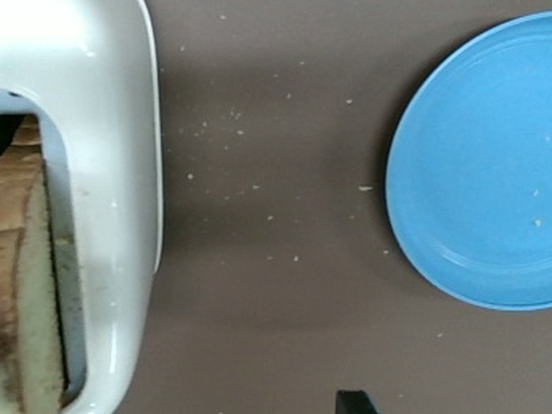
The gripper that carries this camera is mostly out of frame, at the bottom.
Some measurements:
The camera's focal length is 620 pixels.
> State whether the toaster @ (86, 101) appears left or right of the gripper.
Left
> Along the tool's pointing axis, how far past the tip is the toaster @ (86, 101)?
77 millimetres
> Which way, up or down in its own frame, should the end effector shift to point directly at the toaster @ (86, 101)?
Up
